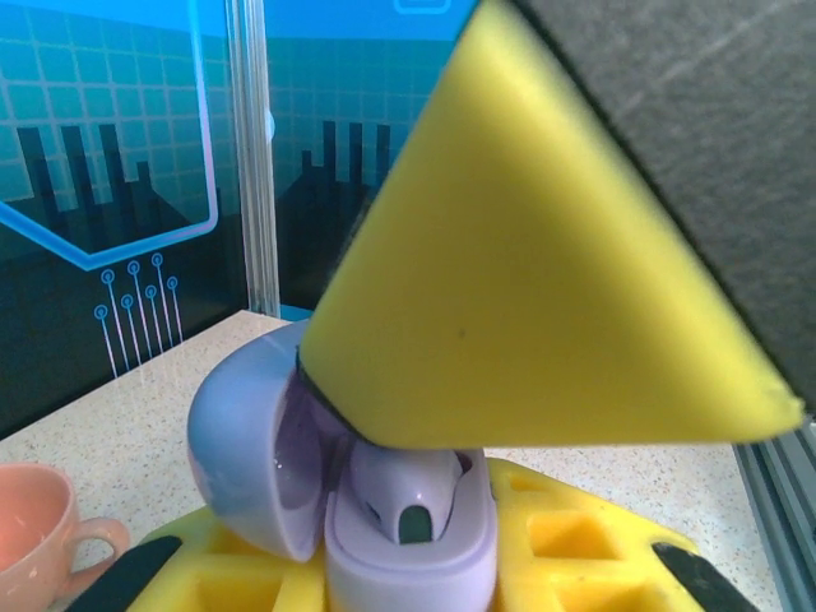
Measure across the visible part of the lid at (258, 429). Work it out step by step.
Real size ~ 2.5 cm
Endpoints: (236, 352), (295, 559)
Size in the image = sqrt((295 - 236)**2 + (559 - 352)**2) = 215 px
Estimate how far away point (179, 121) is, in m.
0.644
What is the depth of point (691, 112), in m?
0.030
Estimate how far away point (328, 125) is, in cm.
71.7
